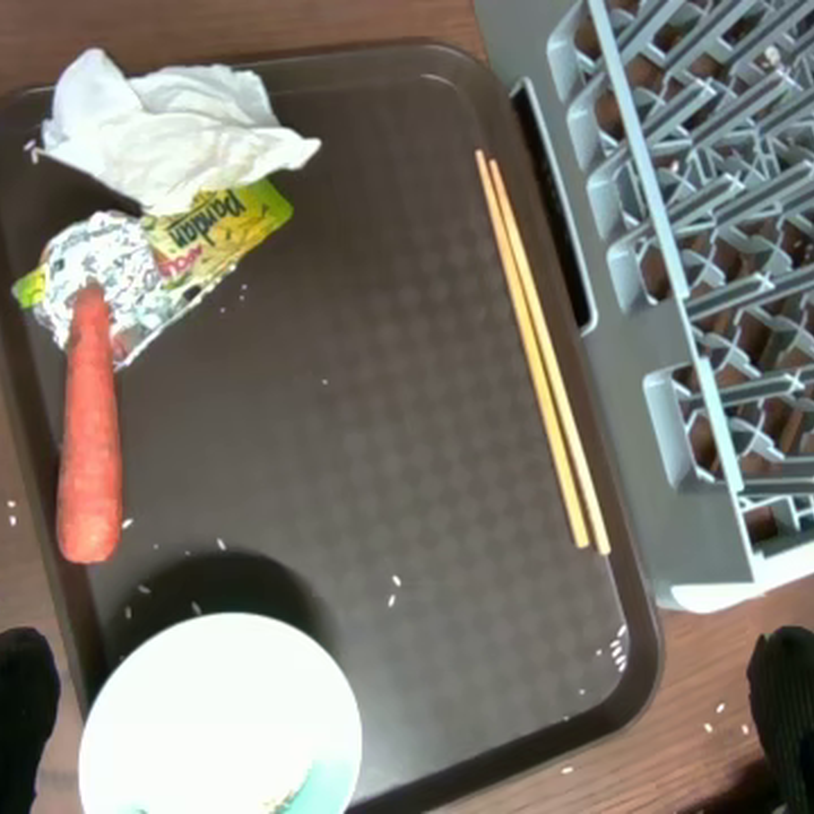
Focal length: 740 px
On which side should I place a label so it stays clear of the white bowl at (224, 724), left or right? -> right
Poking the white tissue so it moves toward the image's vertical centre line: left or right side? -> left
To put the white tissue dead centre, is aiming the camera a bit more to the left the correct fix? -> yes
